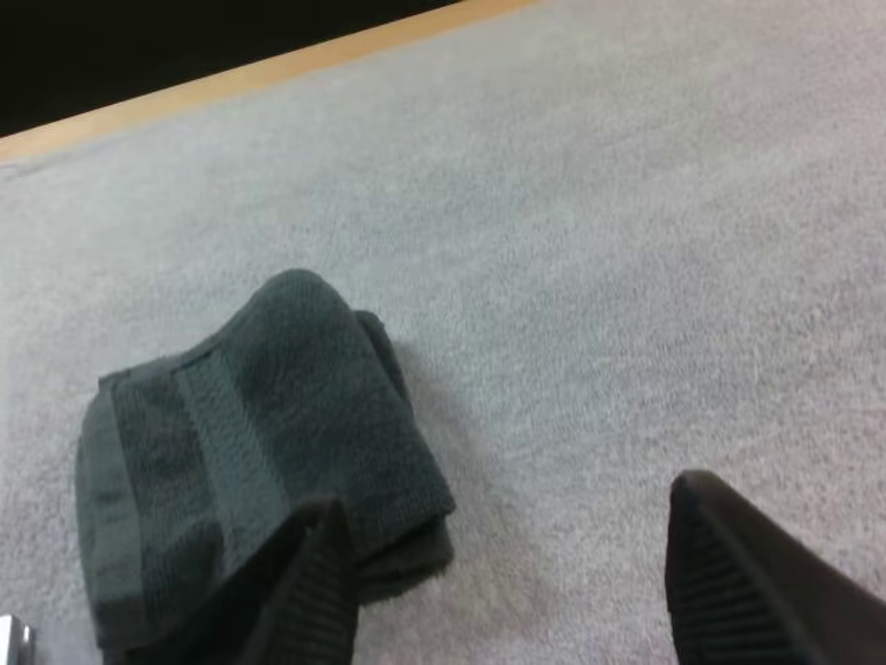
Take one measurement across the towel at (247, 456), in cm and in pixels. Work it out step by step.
Real size ≈ 13.7 cm
Edges: (76, 498), (413, 416)
Size in pixels = √((413 - 76)² + (498 - 416)²) = 347 px
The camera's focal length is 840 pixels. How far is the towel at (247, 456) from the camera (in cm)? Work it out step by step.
Distance from the camera = focal length × real size / size in pixels = 840 × 13.7 / 347 = 33.2 cm
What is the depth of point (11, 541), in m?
0.347
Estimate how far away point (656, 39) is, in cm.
53.3
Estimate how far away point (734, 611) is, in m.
0.086
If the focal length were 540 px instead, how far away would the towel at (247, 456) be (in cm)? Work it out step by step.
Distance from the camera = focal length × real size / size in pixels = 540 × 13.7 / 347 = 21.3 cm
